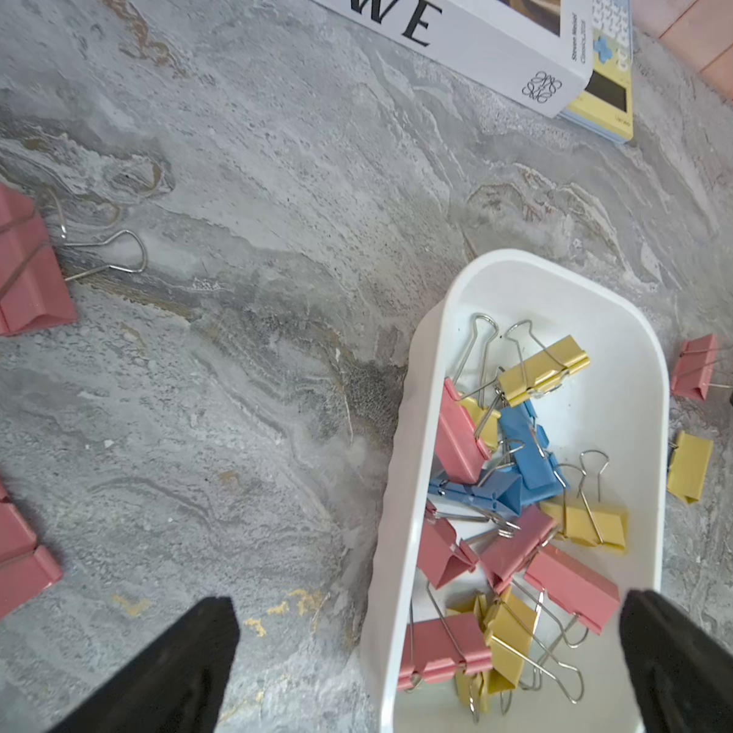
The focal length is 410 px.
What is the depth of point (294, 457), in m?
0.214
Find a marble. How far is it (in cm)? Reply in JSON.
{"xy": [310, 169], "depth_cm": 23.1}
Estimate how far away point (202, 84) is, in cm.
21.1
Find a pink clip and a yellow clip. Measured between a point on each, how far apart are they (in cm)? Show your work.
Pink clip: at (579, 589), depth ≈ 24.5 cm
Yellow clip: at (692, 449), depth ≈ 34.0 cm
Difference across the image ≈ 14.3 cm
Depth difference = 34.0 - 24.5 = 9.5 cm
Total distance = √(difference across the image² + depth difference²) = √(14.3² + 9.5²) = 17.2 cm
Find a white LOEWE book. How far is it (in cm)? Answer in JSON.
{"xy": [514, 44], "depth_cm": 25.9}
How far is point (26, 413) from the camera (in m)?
0.169
